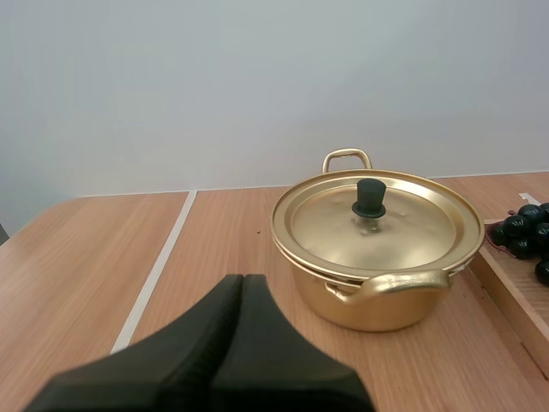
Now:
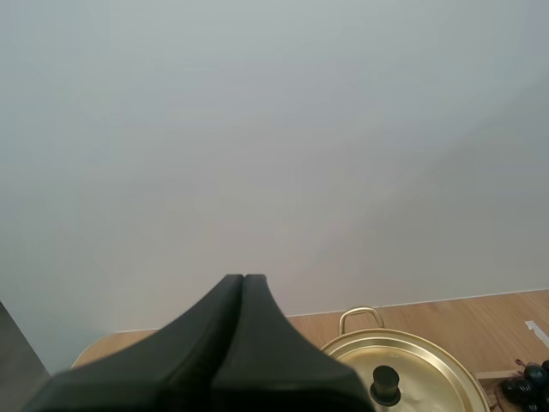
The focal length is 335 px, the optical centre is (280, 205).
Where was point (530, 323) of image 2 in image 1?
[524, 194]
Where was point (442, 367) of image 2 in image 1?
[432, 197]
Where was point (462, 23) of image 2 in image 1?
out of view
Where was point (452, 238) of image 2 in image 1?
[453, 100]
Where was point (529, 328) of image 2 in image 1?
[523, 198]
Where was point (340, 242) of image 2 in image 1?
[330, 96]
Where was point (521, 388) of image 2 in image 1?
[514, 223]
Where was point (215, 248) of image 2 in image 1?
[190, 94]
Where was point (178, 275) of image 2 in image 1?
[148, 127]
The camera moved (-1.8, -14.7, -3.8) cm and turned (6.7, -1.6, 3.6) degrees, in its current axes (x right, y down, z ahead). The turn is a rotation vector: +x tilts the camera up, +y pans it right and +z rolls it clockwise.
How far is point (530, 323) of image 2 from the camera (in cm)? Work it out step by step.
Match in image 1: (524, 194)
Lens distortion: small
With the camera's turn undone = (524, 194) rotated by (-6.7, 1.6, -3.6) degrees = (539, 217)
Parallax in y = 217 - 323 = -106 px
Pixels from centre = 217 - 205 = 12 px
Depth = (focal length · move down - pixels from centre · move ahead) / parallax = (335 · (-14.7) - 12 · (-3.8)) / (-106) = (-4924.5 - (-45.6)) / (-106) = -4878.9 / (-106) = 46.0 cm
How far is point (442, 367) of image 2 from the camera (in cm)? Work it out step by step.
Match in image 1: (432, 197)
Lens distortion: small
With the camera's turn undone = (432, 197) rotated by (-6.7, 1.6, -3.6) degrees = (444, 226)
Parallax in y = 226 - 367 = -141 px
Pixels from centre = 226 - 205 = 21 px
Depth = (focal length · move down - pixels from centre · move ahead) / parallax = (335 · (-14.7) - 21 · (-3.8)) / (-141) = (-4924.5 - (-79.8)) / (-141) = -4844.7 / (-141) = 34.4 cm
